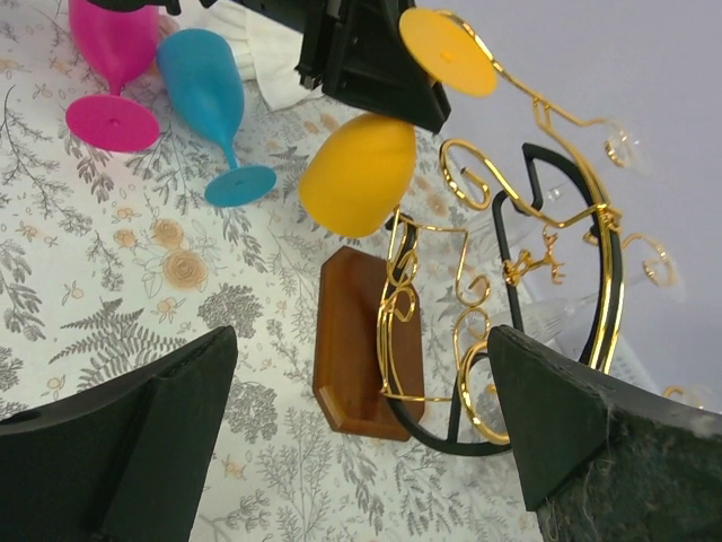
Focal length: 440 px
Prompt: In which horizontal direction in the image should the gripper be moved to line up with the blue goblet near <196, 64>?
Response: left

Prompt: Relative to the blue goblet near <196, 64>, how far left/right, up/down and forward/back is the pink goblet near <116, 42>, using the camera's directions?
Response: left: 64 mm, then up: 6 mm, then back: 32 mm

